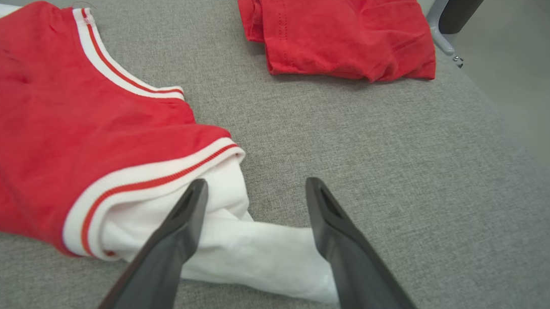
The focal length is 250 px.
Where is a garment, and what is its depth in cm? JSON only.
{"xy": [340, 31], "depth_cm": 18.3}
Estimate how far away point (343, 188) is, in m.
0.152
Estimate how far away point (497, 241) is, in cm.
13.9
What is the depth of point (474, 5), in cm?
76.4
